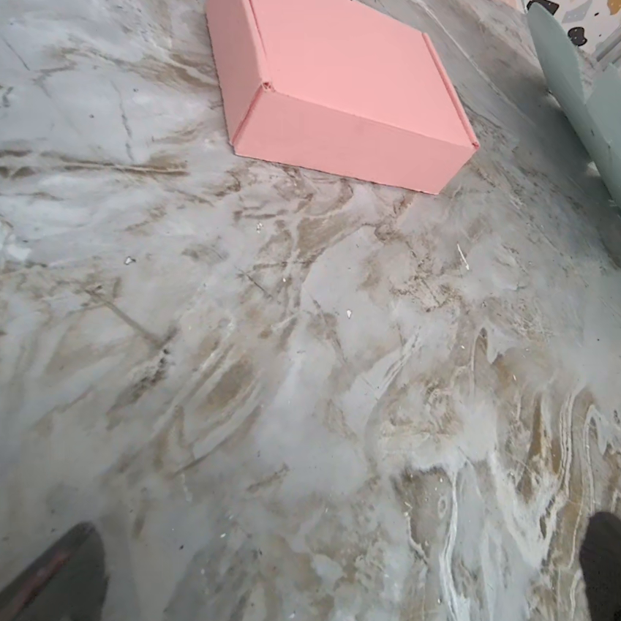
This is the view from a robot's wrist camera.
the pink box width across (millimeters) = 165
